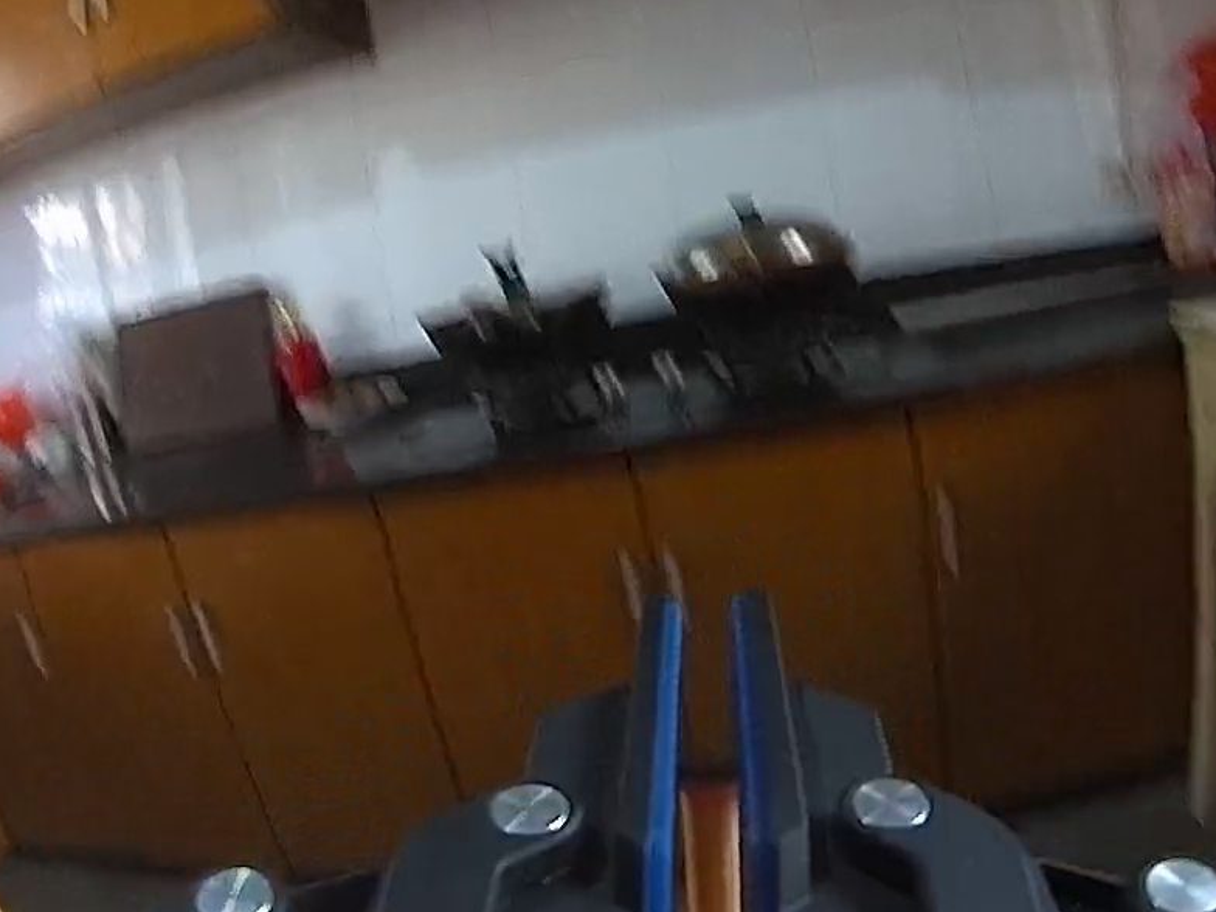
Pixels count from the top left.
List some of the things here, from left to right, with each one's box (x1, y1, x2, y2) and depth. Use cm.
1. wooden cabinet: [20, 532, 279, 870]; 133.6 cm
2. wooden cabinet: [169, 503, 459, 873]; 129.2 cm
3. wooden cabinet: [380, 461, 650, 796]; 127.6 cm
4. wooden cabinet: [637, 416, 943, 779]; 124.7 cm
5. wooden cabinet: [914, 357, 1193, 805]; 123.6 cm

